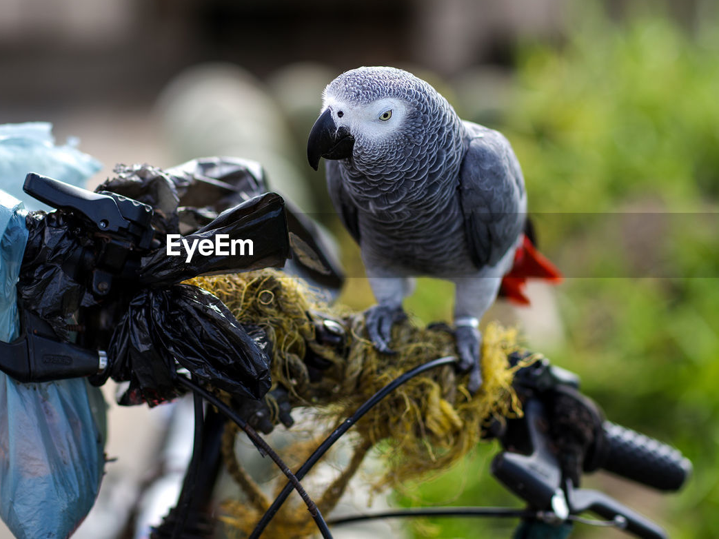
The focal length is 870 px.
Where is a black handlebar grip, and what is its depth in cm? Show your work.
Position in the image: (643, 459)
Endpoints: (604, 440), (687, 478)
Size in the image = √((687 - 604)² + (478 - 440)²) = 91 px
Actual size ≈ 8.4 cm
Depth = focal length · actual size / size in the image = 870 · 8.4 / 91 = 80.3 cm
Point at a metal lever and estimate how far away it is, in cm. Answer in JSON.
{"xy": [1, 353], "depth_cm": 63.2}
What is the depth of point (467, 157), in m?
0.778
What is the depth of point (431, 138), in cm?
72.8
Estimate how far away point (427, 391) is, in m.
0.738
